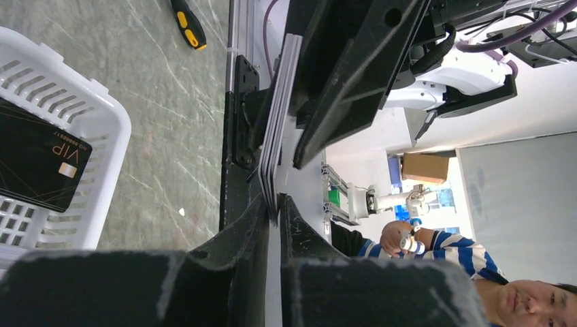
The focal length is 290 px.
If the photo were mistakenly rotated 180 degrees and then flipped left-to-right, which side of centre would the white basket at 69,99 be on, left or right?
Left

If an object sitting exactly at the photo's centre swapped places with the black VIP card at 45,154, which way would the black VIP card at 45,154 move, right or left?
Right

